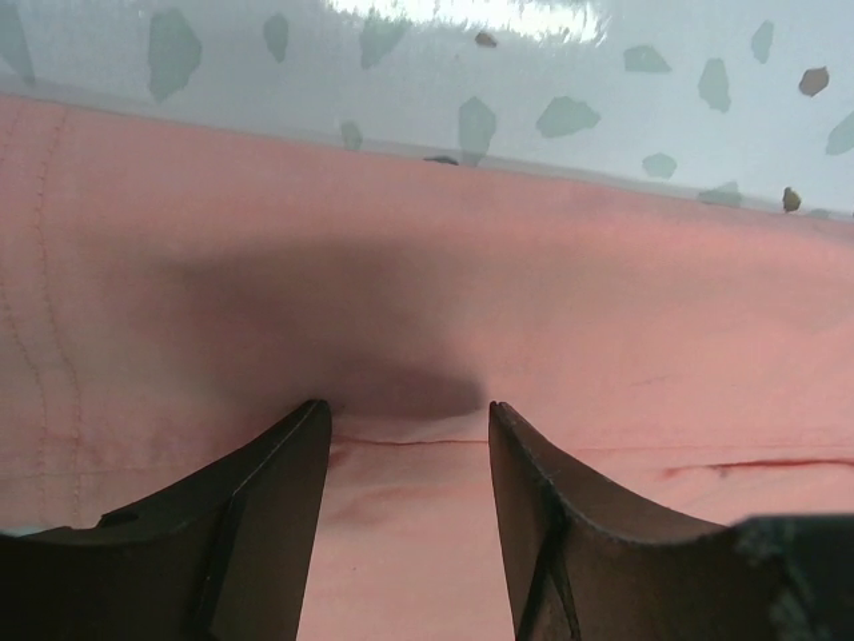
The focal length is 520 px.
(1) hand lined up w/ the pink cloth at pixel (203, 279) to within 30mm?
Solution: No
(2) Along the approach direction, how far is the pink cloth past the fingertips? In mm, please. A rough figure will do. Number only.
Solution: 10
